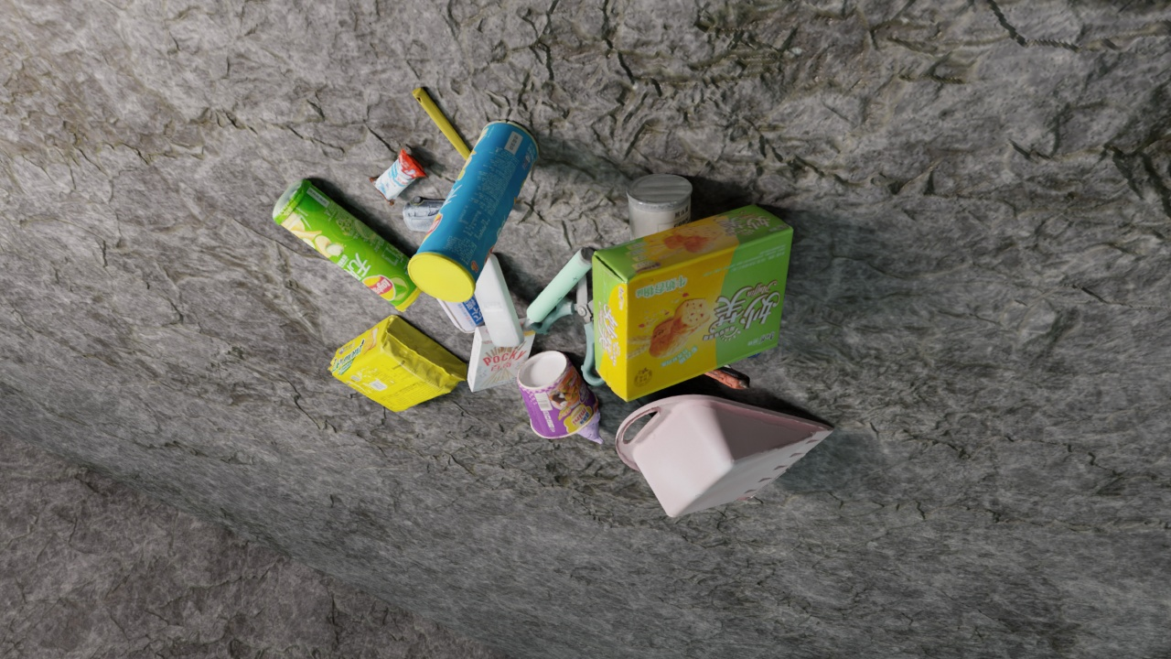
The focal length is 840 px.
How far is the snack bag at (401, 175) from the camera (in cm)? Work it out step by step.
Edge pixels: (380, 192), (417, 160)
Physical span across the view ≈ 6.1 cm
Span in pixels = √((417 - 380)² + (192 - 160)²) = 49 px
Distance = focal length × physical span / span in pixels = 840 × 6.1 / 49 = 104.6 cm
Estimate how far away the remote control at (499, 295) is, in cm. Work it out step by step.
Edge pixels: (489, 255), (520, 344)
Physical span across the view ≈ 13.0 cm
Span in pixels = √((520 - 489)² + (344 - 255)²) = 94 px
Distance = focal length × physical span / span in pixels = 840 × 13.0 / 94 = 116.2 cm
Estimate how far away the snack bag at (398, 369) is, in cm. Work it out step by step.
Edge pixels: (359, 334), (447, 393)
Physical span across the view ≈ 17.7 cm
Span in pixels = √((447 - 359)² + (393 - 334)²) = 106 px
Distance = focal length × physical span / span in pixels = 840 × 17.7 / 106 = 140.3 cm
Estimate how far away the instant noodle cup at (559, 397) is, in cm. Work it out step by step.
Edge pixels: (558, 351), (558, 438)
Physical span across the view ≈ 13.4 cm
Span in pixels = 438 - 351 = 87 px
Distance = focal length × physical span / span in pixels = 840 × 13.4 / 87 = 129.4 cm
